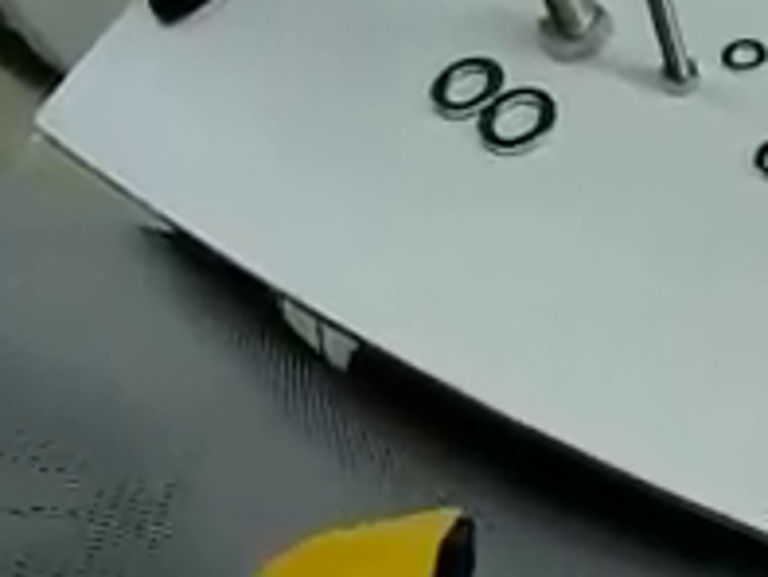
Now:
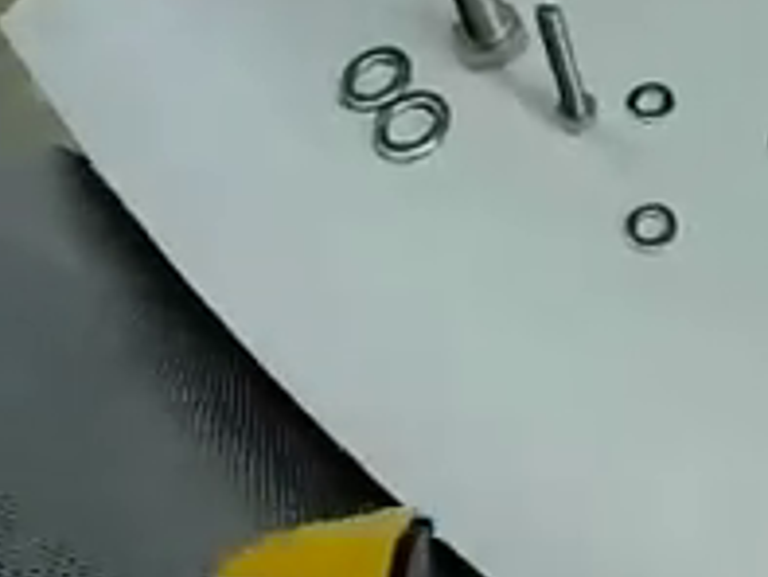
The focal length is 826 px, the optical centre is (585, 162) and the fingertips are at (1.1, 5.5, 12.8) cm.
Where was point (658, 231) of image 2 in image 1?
out of view
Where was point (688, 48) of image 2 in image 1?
[765, 5]
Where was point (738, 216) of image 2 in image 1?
out of view
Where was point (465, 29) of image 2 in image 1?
[553, 23]
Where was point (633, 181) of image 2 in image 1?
[750, 123]
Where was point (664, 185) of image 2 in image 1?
out of view
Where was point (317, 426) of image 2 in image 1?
[489, 413]
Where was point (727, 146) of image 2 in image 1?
out of view
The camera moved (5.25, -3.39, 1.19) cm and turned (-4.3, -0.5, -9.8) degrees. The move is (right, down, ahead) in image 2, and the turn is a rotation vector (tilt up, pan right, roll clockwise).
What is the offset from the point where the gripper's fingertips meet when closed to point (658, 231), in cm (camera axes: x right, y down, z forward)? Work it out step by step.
In image 1: out of view, so can't triangulate
Depth ≈ 29.5 cm
Right of the camera = (x − centre x) × depth ÷ focal length = (658 − 585) × 29.5 ÷ 826 = 2.6 cm
Down from the camera = (y − centre y) × depth ÷ focal length = (231 − 162) × 29.5 ÷ 826 = 2.5 cm
Offset = (right, down, depth) − fingertips = (2.6, 2.5, 29.5) − (1.1, 5.5, 12.8) = (1.5, -3.0, 16.7) cm
Between the fingers? no
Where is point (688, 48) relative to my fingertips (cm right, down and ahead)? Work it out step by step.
In image 1: (765, 5)
Lens distortion: small
Without the rotation = (765, 5) rotated by (4.3, 0.5, 9.8) degrees = (805, -26)
Shift in x = 805 − 688 = 117 px
Pixels from centre = 805 − 585 = 220 px
Depth = (focal length × move right − pixels from centre × move ahead) ÷ shift = (826 × 5.25 − 220 × 1.19) ÷ 117 = (4336.5 − 261.8) ÷ 117 = 4074.7 ÷ 117 = 34.8 cm
Right of the camera = (x − centre x) × depth ÷ focal length = (688 − 585) × 34.8 ÷ 826 = 4.3 cm
Down from the camera = (y − centre y) × depth ÷ focal length = (48 − 162) × 34.8 ÷ 826 = -4.8 cm
Offset = (right, down, depth) − fingertips = (4.3, -4.8, 34.8) − (1.1, 5.5, 12.8) = (3.2, -10.3, 22.0) cm
Between the fingers? no
